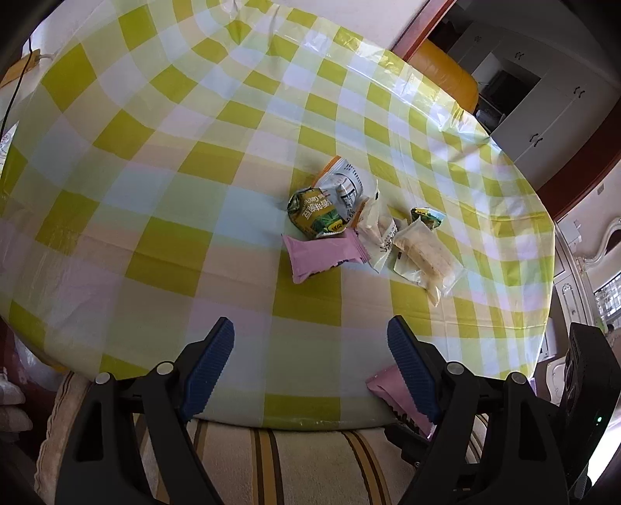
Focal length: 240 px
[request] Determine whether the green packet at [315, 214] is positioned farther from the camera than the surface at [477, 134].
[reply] No
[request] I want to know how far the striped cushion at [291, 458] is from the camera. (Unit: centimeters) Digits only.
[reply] 10.5
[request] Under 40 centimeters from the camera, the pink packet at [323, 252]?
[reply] Yes
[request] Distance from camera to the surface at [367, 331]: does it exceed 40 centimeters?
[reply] No
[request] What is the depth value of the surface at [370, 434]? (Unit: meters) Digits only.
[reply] 0.143
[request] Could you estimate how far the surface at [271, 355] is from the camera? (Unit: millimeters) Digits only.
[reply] 153
